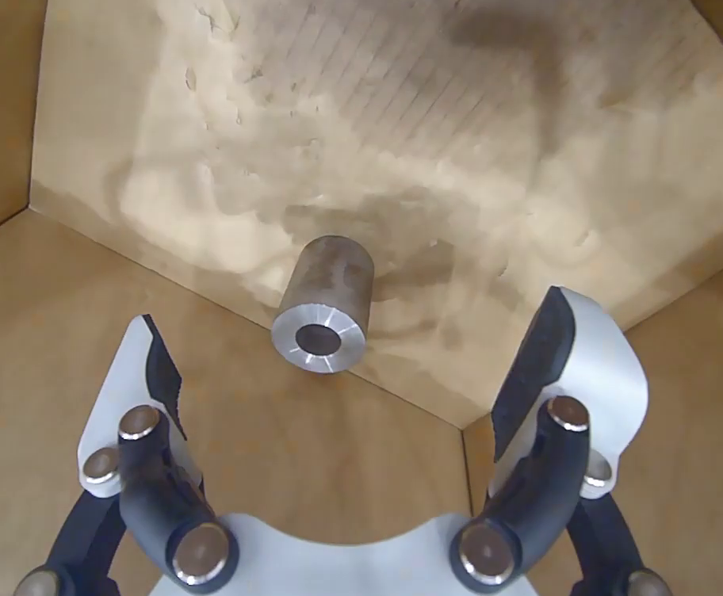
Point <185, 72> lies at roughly 14 cm from the camera.
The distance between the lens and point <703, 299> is 17 cm.
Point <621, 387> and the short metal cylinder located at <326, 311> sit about 9 cm from each other.
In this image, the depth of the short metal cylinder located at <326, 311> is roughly 14 cm.
